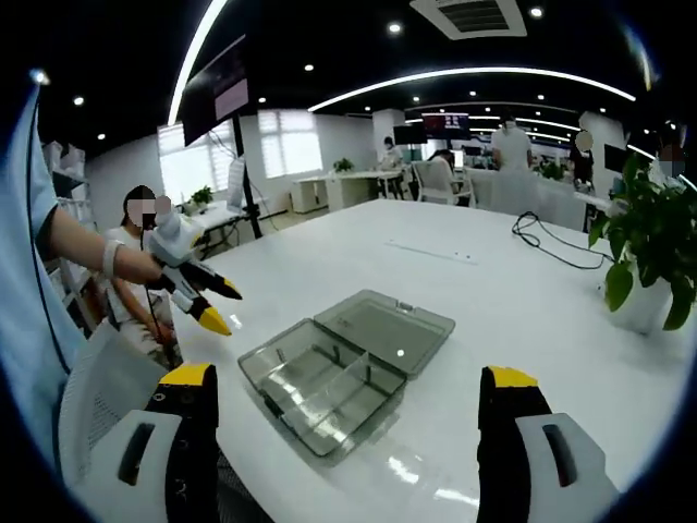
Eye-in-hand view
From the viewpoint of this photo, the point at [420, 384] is 9.2 inches away.
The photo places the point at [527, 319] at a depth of 11.2 inches.
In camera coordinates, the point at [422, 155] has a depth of 129.9 inches.
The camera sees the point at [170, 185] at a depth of 130.2 inches.
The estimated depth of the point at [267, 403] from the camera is 7.4 inches.
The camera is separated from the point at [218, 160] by 150.4 inches.
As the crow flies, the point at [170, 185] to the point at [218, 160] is 44.6 inches.
